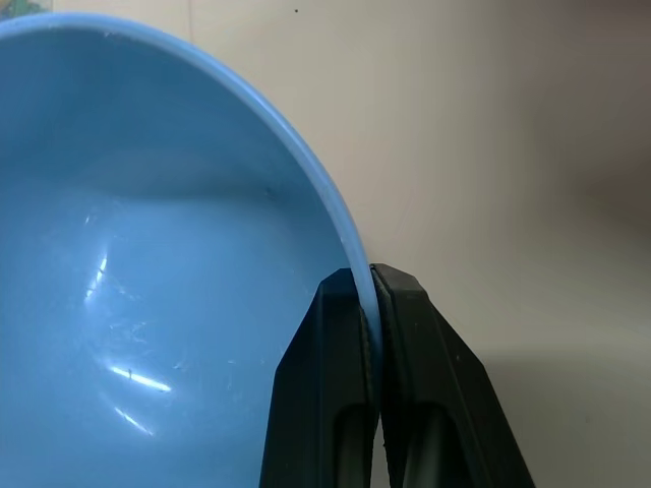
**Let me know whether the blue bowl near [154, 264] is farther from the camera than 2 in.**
Yes.

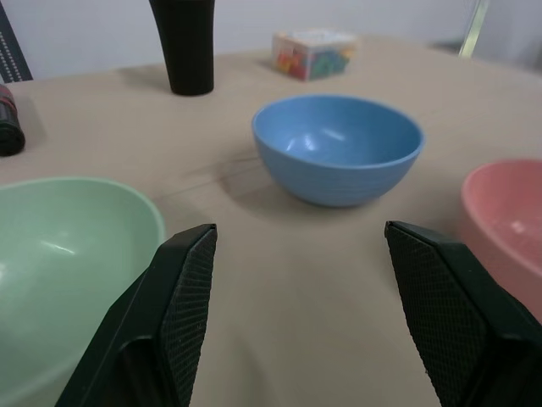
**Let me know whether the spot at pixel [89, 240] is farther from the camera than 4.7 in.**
Yes.

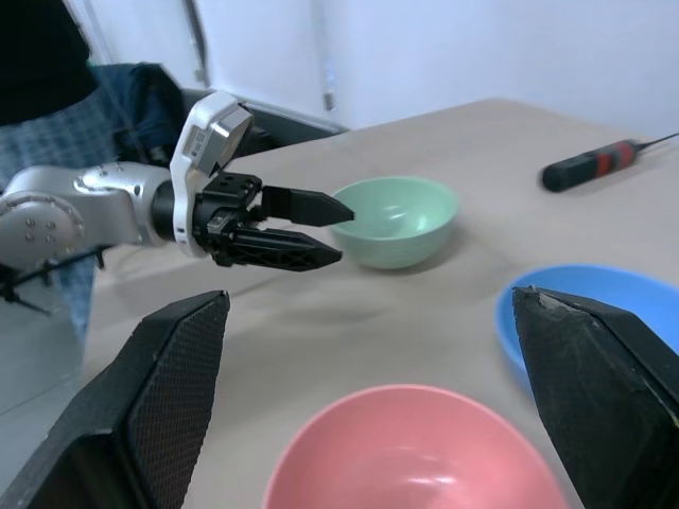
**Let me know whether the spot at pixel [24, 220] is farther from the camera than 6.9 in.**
Yes.

